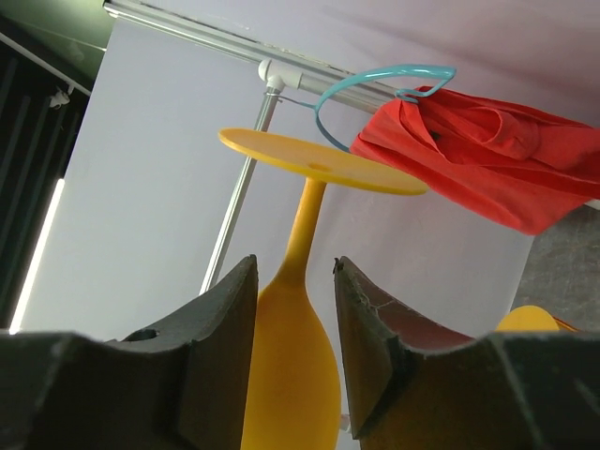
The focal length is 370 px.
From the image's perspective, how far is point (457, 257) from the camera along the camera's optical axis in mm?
757

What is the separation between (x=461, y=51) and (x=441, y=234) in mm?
372

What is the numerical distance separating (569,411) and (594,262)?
65.7 centimetres

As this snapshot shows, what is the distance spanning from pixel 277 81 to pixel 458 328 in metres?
0.608

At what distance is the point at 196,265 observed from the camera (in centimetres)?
76.8

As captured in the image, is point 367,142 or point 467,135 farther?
point 367,142

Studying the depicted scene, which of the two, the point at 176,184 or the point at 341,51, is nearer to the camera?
the point at 341,51

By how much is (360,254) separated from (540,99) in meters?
0.406

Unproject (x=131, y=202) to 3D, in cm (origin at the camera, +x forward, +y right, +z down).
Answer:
(76.6, -35.3, -5.1)

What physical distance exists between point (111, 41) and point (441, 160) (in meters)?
0.705

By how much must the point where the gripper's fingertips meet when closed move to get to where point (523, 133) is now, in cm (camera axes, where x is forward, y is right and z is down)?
(24.0, 24.2, -11.6)

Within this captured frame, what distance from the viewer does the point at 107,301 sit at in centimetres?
77.5

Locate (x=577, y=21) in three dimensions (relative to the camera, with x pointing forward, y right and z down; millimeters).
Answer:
(373, 286, -211)

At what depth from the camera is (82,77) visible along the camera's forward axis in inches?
83.68

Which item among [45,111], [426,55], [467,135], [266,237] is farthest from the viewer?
[45,111]

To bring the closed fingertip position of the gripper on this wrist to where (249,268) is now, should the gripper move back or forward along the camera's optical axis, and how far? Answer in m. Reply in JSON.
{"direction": "back", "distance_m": 0.022}

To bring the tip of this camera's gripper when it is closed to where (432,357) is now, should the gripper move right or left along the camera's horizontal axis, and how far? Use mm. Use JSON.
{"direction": "right", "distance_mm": 18}

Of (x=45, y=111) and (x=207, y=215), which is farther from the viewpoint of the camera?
(x=45, y=111)

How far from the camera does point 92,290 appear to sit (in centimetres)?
77.5

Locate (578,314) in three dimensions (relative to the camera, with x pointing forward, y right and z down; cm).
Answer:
(53.7, 41.4, 13.1)

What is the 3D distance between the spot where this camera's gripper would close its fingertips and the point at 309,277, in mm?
620

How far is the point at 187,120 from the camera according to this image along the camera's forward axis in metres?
0.757

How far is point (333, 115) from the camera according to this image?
74.6 cm

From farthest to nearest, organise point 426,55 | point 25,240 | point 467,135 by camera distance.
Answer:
1. point 25,240
2. point 426,55
3. point 467,135

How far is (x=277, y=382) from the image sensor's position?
13.6cm

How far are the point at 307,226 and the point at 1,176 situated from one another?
2493 millimetres

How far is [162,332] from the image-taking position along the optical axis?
0.250 feet
